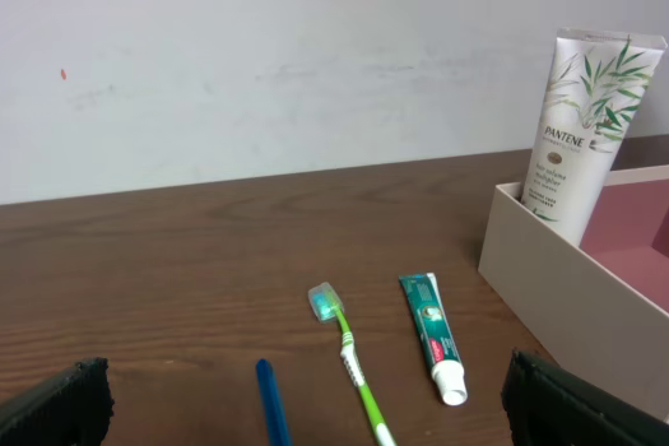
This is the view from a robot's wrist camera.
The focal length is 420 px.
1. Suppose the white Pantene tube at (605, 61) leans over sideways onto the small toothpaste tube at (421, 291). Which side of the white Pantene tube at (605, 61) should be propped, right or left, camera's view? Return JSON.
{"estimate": "left"}
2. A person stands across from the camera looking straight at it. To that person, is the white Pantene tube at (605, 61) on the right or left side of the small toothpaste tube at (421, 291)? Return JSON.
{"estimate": "left"}
